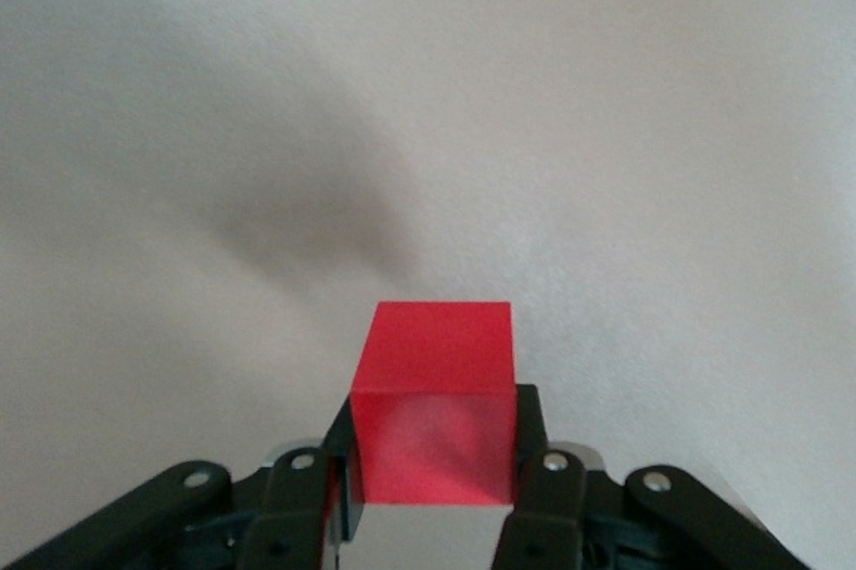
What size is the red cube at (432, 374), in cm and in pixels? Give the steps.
Real size ≈ 4.8 cm
Edge pixels: (432, 302), (432, 505)
Size in the image = 505 − 302 = 203 px
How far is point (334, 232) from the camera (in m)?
0.204
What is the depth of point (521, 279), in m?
0.224
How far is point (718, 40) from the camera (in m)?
0.221
